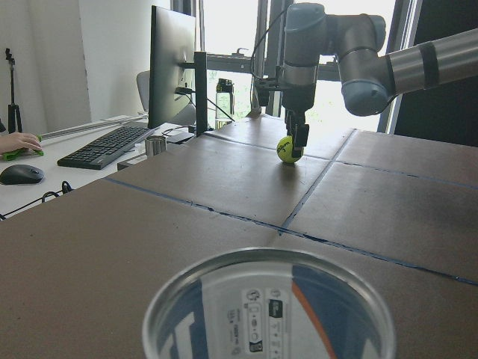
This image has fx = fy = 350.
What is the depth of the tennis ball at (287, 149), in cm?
86.2
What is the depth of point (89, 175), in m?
0.982
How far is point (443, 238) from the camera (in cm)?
57.5
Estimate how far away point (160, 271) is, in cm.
46.0
